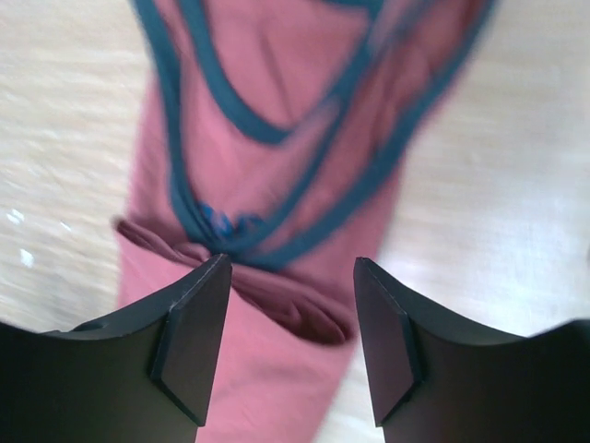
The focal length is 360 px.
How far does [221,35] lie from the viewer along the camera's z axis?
25.4 cm

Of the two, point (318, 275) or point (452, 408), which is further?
point (318, 275)

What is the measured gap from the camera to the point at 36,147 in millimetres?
335

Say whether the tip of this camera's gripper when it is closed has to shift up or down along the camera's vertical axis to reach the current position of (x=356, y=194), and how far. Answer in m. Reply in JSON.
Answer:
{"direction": "up", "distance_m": 0.036}

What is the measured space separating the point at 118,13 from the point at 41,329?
0.32 m

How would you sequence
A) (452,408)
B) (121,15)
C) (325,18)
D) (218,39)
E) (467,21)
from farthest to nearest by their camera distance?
(121,15)
(218,39)
(325,18)
(467,21)
(452,408)

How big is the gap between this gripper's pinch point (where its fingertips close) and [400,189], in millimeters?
112

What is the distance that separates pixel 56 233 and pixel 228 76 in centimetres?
23.2

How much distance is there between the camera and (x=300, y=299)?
0.26 m

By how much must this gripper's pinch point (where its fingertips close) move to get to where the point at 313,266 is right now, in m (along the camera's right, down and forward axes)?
(0.015, 0.014, 0.108)

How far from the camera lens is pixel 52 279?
35.6cm

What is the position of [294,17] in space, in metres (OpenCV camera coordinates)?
(-0.001, -0.133, 0.234)

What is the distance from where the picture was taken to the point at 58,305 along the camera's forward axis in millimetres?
359

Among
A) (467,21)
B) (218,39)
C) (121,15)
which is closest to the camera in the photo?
(467,21)

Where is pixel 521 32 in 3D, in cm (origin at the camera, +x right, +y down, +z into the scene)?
(12.2, -10.2, 19.4)

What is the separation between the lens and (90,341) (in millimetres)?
51

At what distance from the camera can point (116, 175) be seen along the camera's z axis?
307mm

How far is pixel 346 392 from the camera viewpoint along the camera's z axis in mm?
265

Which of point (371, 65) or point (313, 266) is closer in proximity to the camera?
point (371, 65)

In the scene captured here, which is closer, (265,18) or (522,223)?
(522,223)

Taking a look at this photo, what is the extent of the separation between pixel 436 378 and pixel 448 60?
0.654 feet

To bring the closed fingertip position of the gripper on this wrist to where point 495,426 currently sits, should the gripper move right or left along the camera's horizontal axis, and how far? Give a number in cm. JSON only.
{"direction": "right", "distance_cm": 3.1}

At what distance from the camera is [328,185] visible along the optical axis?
24.4 cm

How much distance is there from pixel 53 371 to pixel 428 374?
0.06 metres

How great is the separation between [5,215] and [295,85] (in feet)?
1.09

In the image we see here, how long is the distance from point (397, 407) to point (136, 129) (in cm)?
28.3

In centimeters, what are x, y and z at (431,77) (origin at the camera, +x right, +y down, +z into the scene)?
(8.0, -8.5, 21.2)
